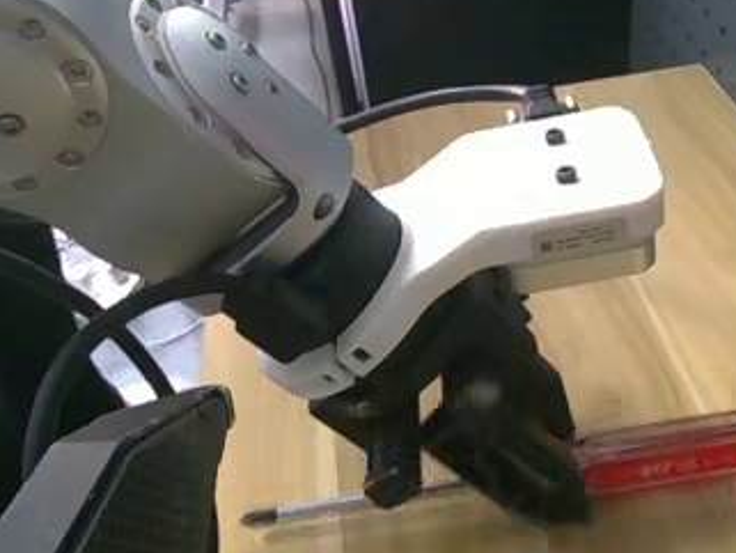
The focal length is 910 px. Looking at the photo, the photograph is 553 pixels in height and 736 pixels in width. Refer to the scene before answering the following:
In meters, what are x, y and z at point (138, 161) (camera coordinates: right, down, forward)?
(-0.052, -0.026, 0.215)

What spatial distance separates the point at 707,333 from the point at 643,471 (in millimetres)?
85

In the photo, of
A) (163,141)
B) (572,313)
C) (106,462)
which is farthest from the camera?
(572,313)

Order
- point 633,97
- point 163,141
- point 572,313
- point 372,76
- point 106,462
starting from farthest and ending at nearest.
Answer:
point 372,76 → point 633,97 → point 572,313 → point 163,141 → point 106,462

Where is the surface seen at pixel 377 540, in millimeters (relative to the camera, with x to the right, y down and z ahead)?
(3, 87, 295)

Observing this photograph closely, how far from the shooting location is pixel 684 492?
287mm

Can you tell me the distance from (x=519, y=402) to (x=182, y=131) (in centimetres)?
12.3

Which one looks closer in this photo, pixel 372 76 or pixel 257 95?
pixel 257 95

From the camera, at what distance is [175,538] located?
0.088 m

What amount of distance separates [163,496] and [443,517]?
223mm

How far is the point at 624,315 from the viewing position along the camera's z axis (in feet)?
1.176

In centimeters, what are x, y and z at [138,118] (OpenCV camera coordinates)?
(-5.0, -3.4, 20.7)

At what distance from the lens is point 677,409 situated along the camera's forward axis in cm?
31.6

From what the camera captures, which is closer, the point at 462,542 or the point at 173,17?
the point at 173,17

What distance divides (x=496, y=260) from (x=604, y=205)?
0.103 ft

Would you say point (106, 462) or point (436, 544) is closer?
point (106, 462)

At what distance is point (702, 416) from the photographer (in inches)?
11.57

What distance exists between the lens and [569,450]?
286 mm

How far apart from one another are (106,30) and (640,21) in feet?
1.690

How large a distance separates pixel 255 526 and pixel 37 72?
0.570 feet

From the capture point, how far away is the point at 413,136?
0.489 meters

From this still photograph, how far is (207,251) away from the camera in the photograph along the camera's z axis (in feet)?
0.789

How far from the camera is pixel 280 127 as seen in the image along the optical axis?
23.3cm
